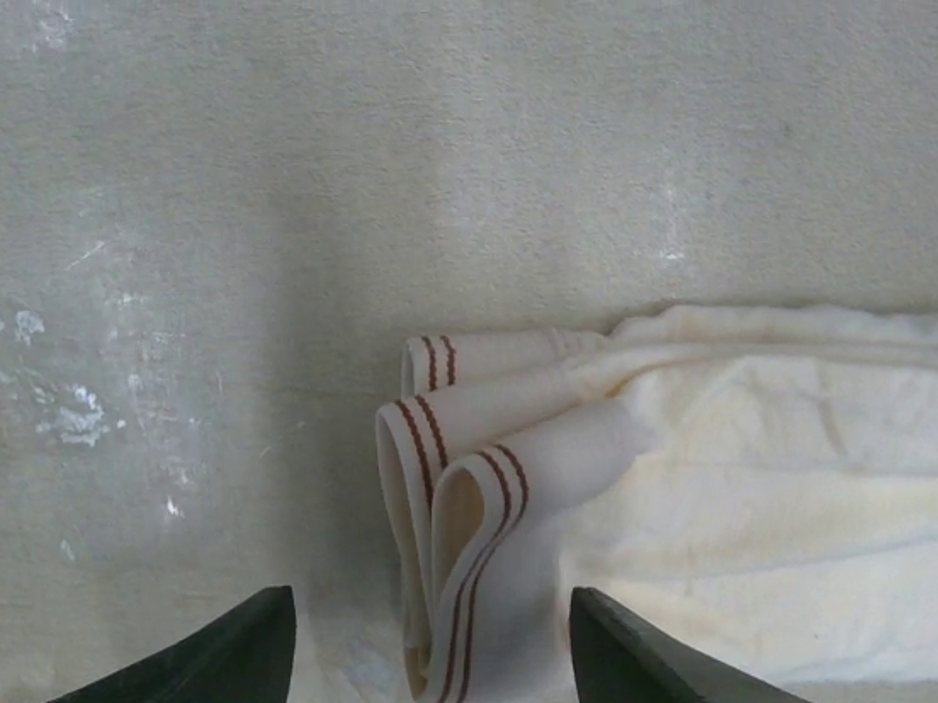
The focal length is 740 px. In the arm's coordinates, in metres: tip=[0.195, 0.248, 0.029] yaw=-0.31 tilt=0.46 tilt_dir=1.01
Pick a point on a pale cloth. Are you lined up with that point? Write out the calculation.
Pale cloth: pixel (836, 483)
Spot straight below the gripper: (431, 598)
Offset right in the image ~ 0.087 m
Offset up in the image ~ 0.018 m
Image right, in the arm's axes = (cos(yaw), sin(yaw)) = (cos(-0.31), sin(-0.31)) = (0.952, -0.305)
Image up, in the arm's axes = (-sin(yaw), cos(yaw)) = (0.305, 0.952)
Move = offset right * image right + offset up * image up = 0.087 * (0.952, -0.305) + 0.018 * (0.305, 0.952) = (0.088, -0.009) m
Goal = tip + move = (0.195, 0.248) + (0.088, -0.009) = (0.283, 0.239) m
Distance to move = sqrt(0.088**2 + (-0.009)**2) = 0.088 m
Lined up (within 0.02 m)? 0.088 >= 0.02, so no
